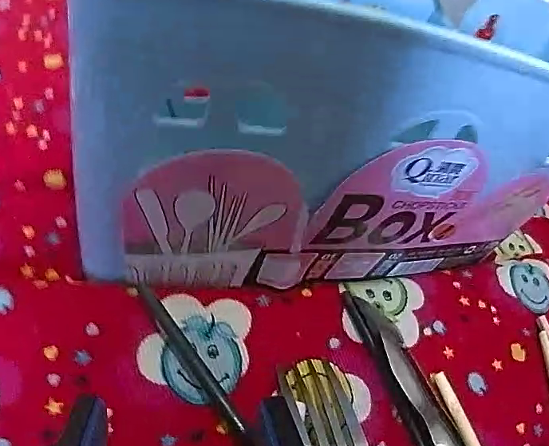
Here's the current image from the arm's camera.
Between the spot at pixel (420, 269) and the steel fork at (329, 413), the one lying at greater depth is the spot at pixel (420, 269).
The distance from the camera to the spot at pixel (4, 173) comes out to 0.177 m.
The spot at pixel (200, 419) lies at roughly 0.137 m from the camera.
